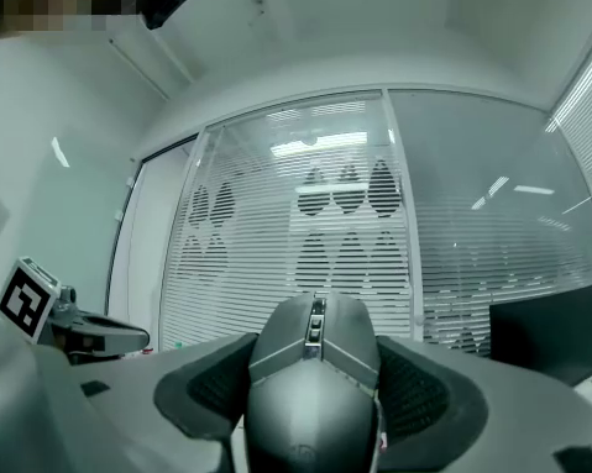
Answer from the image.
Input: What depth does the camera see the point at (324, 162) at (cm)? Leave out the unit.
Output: 85
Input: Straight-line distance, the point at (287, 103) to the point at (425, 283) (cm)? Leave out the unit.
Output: 120
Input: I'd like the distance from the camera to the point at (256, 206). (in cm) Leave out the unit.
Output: 90
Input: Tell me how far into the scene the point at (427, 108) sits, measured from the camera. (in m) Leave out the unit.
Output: 0.72
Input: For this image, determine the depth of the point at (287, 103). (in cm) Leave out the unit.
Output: 101
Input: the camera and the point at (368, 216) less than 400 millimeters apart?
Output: no
